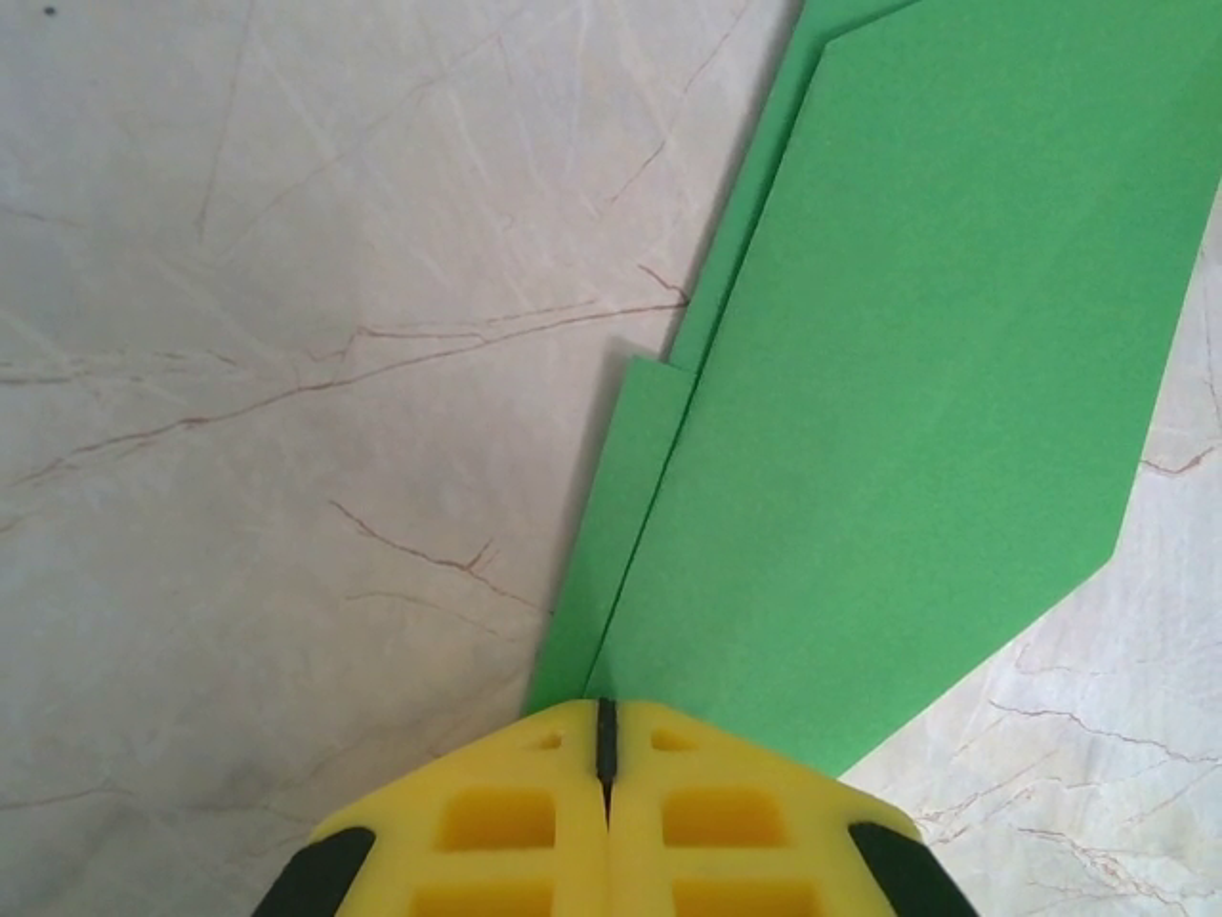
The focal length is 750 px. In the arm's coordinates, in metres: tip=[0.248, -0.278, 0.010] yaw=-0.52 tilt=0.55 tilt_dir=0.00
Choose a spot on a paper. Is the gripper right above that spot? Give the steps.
Paper: at (919, 383)
Where the gripper would land: (599, 737)
Offset right in the image ~ 0.049 m
Offset up in the image ~ 0.043 m
Image right, in the arm's axes = (cos(yaw), sin(yaw)) = (cos(-0.52), sin(-0.52)) = (0.868, -0.497)
Image up, in the arm's axes = (-sin(yaw), cos(yaw)) = (0.497, 0.868)
Move = offset right * image right + offset up * image up = 0.049 * (0.868, -0.497) + 0.043 * (0.497, 0.868) = (0.064, 0.013) m
Target = tip + move = (0.248, -0.278) + (0.064, 0.013) = (0.312, -0.265) m
Distance to move = sqrt(0.064**2 + 0.013**2) = 0.065 m
Lined up (within 0.02 m)? 0.065 >= 0.02, so no
